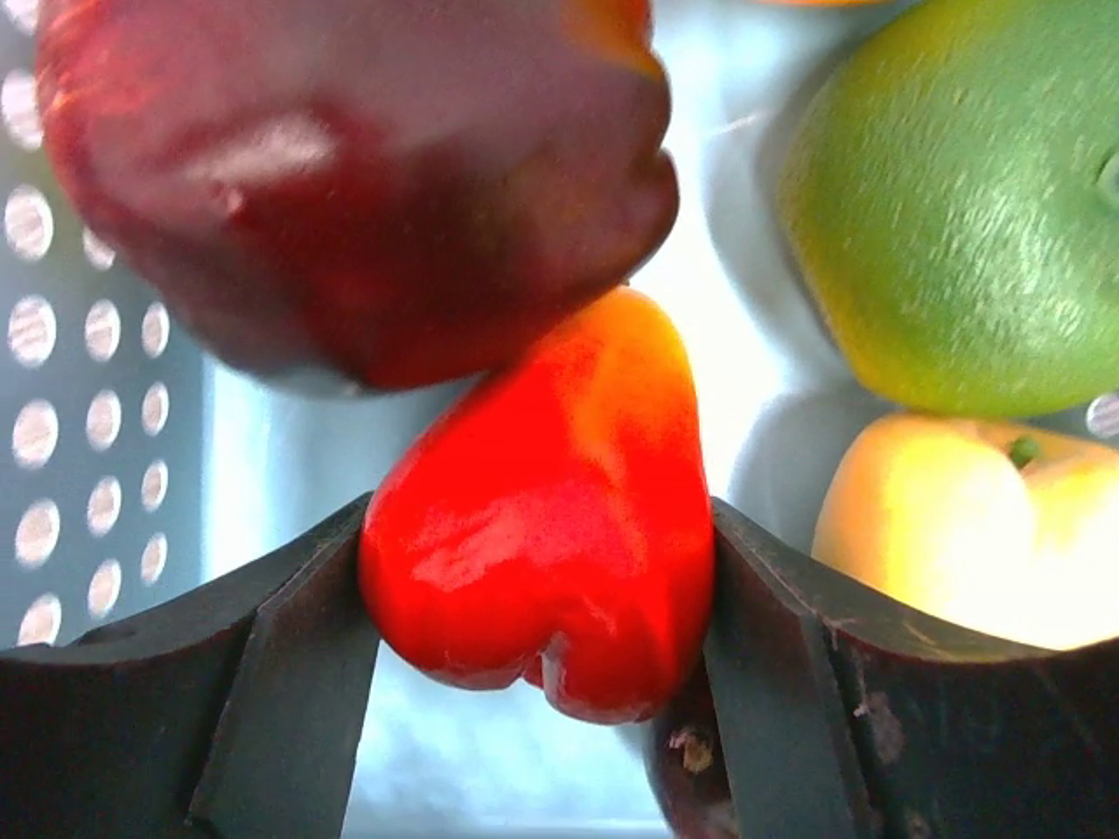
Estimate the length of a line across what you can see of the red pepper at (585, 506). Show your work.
Actual span ≈ 5.5 cm
Edge pixels: (371, 506), (708, 506)
Apparent span = 708 - 371 = 337 px
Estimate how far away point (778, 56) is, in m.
0.145
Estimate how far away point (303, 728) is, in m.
0.094
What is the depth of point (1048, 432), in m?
0.131
